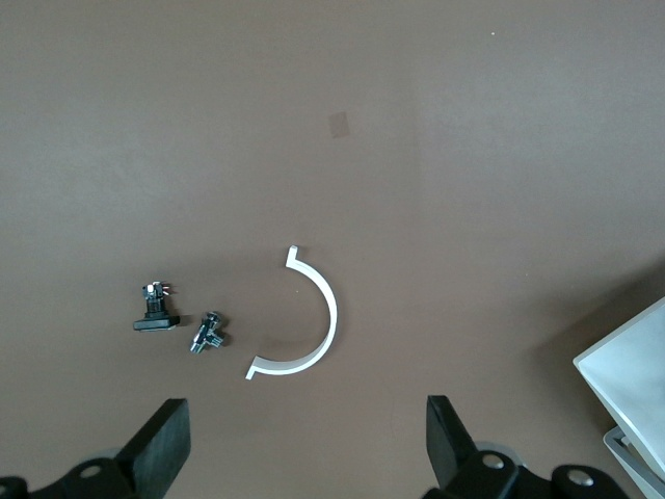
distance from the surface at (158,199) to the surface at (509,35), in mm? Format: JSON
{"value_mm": 492}
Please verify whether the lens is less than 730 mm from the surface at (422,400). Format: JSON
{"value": true}
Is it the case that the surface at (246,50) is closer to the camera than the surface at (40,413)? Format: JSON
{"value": true}
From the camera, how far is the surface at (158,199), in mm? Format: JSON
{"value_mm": 537}
